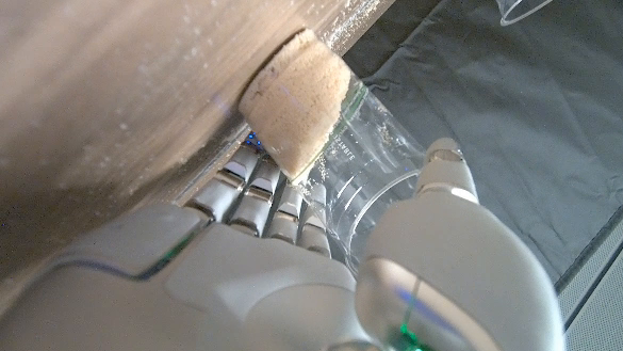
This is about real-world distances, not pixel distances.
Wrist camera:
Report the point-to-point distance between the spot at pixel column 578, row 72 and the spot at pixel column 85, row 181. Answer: 977 mm
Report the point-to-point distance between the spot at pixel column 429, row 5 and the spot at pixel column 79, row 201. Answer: 691 mm
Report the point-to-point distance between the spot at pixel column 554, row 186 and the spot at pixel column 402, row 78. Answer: 514 mm
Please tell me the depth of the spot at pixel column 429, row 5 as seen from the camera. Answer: 552 mm
